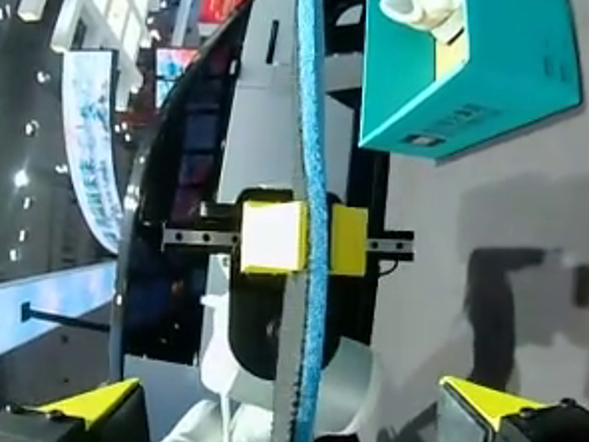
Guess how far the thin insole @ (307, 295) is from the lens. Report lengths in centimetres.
13
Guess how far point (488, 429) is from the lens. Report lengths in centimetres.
8
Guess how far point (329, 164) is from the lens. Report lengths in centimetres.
276
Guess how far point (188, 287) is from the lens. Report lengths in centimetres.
271
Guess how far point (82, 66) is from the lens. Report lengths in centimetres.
555
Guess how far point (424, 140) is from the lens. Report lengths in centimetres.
58
